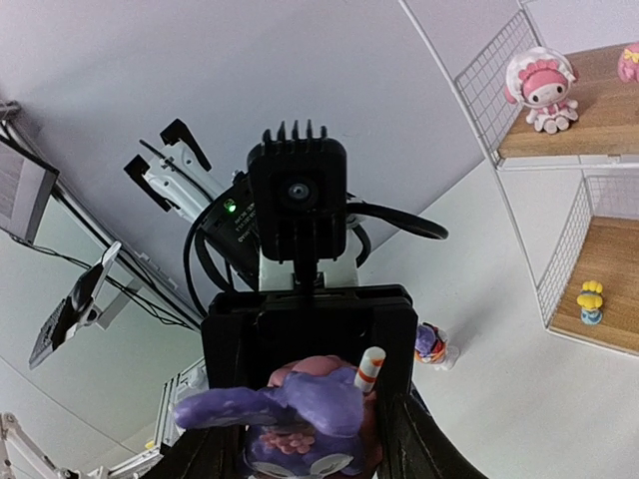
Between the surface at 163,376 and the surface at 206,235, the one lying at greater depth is the surface at 163,376.
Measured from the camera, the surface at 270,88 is 57.6 cm away.
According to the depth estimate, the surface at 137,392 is 115.7 cm from the camera.
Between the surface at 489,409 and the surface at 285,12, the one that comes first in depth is the surface at 489,409.
